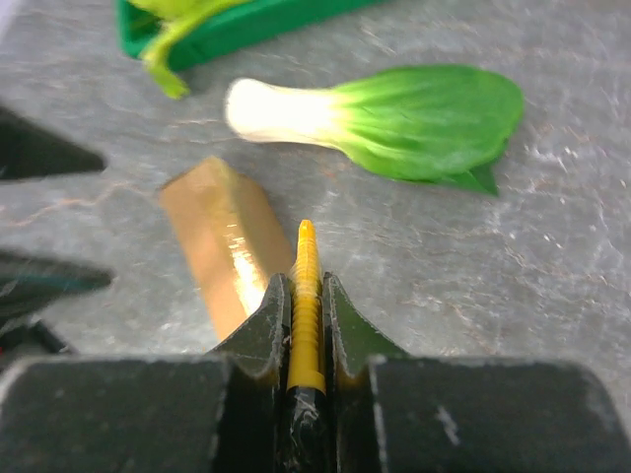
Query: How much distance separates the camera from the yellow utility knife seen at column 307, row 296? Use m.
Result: Roughly 0.125 metres.
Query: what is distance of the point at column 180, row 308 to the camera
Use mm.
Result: The camera is 380 millimetres from the point at column 180, row 308.
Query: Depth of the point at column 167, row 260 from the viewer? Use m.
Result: It's about 0.390 metres away.
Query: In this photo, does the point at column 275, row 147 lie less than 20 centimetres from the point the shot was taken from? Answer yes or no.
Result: no
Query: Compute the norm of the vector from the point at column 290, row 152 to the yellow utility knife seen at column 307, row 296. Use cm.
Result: Roughly 26.7 centimetres.
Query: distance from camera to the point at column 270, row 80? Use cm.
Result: 38.6 centimetres, roughly.
